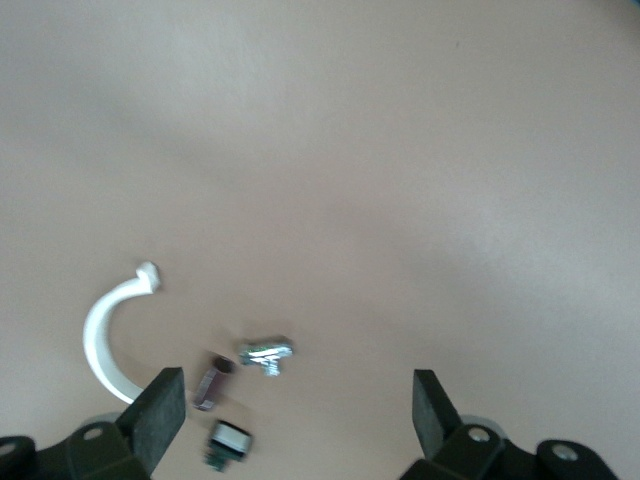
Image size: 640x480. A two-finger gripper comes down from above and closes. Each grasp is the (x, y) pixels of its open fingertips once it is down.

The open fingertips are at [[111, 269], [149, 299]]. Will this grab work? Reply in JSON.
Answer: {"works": false, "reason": "off_balance"}

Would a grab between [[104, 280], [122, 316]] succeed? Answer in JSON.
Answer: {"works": true}

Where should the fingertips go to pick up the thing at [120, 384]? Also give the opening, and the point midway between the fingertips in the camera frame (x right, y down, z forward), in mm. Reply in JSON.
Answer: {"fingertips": [[84, 317], [113, 326]], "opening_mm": 35, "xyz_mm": [-267, 92, 458]}

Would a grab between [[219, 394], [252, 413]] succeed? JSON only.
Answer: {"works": false, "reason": "finger_hits_object"}

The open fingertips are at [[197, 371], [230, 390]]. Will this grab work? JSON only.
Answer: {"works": true}

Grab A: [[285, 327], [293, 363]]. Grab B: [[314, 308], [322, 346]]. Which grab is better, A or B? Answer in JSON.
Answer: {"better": "A", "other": "misses"}

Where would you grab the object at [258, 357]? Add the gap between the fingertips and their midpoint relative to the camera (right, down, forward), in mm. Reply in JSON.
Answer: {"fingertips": [[264, 335], [272, 379]], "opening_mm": 59, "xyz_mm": [-65, 136, 465]}

